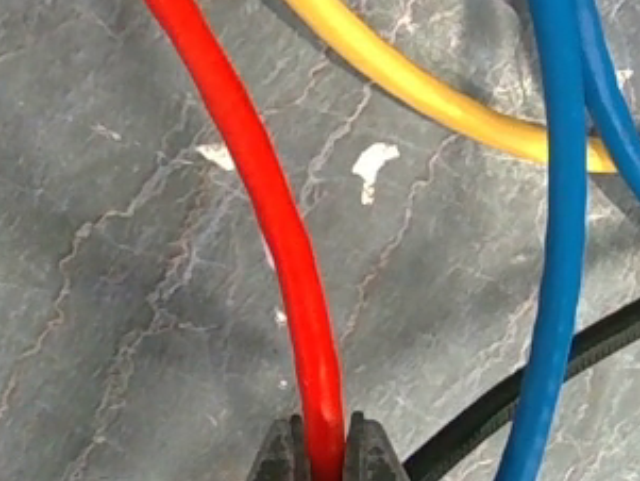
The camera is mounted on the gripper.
Could you estimate how far the spot at 396,188 is from the camera?
Options: 1.34 metres | 0.33 metres | 0.66 metres | 0.16 metres
0.16 metres
Could you estimate how far the spot at 294,147 is from the camera?
Options: 0.16 metres | 0.10 metres
0.16 metres
Could you estimate how far the spot at 149,50 is from the camera?
Options: 0.26 metres | 0.15 metres
0.15 metres
Could you estimate how far the spot at 20,243 is from the camera?
Options: 0.15 metres | 0.10 metres
0.15 metres
Could you estimate how far the spot at 13,7 is from the camera?
Options: 0.22 metres | 0.14 metres | 0.09 metres
0.14 metres
Could you estimate how far the spot at 607,379 is from the camera?
Options: 0.27 metres | 0.18 metres | 0.41 metres
0.18 metres
How far does the spot at 32,118 lie from the point of view of this shot?
Options: 0.24 metres | 0.40 metres | 0.09 metres | 0.15 metres
0.15 metres
